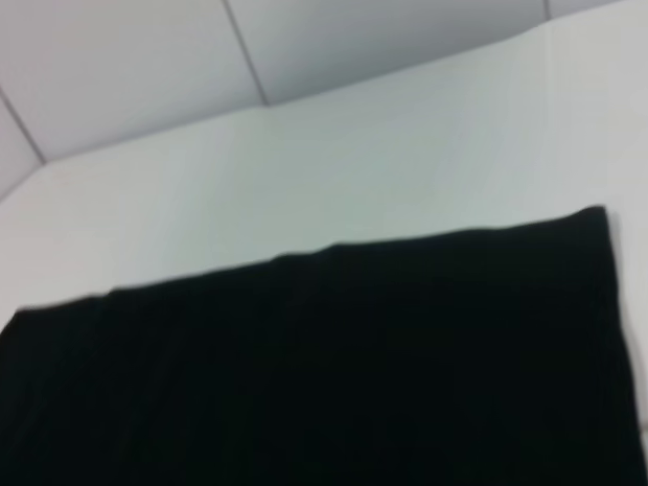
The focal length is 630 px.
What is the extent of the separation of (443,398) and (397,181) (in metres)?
0.272

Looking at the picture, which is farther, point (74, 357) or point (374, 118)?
point (374, 118)

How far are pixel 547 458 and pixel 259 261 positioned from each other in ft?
1.006

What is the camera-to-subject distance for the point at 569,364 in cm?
33.7

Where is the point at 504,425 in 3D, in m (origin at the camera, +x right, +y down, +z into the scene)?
(0.090, 0.092, 0.319)

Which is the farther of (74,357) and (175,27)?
(175,27)

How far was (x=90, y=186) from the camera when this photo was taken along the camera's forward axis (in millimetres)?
881

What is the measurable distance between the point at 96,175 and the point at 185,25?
0.804 feet

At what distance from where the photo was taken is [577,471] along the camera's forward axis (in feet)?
0.938

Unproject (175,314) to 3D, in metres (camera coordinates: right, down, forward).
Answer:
(-0.122, 0.058, 0.520)

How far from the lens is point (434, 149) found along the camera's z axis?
0.605m

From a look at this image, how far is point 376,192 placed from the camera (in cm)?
57.3

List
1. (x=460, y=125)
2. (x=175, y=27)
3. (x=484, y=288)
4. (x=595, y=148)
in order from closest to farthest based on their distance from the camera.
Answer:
(x=484, y=288)
(x=595, y=148)
(x=460, y=125)
(x=175, y=27)

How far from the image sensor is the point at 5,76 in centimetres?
94.7

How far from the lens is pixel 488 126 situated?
0.603 meters

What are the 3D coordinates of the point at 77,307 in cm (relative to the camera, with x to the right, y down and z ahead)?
(-22.9, 6.0, 59.3)

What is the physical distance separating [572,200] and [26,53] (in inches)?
31.33

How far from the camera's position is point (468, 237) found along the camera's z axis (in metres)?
0.465

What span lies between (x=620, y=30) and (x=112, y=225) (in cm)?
60.0

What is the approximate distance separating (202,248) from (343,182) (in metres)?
0.150

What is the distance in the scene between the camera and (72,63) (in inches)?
36.03

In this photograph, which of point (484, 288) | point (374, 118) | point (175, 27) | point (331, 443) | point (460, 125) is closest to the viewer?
point (331, 443)

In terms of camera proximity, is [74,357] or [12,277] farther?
[12,277]
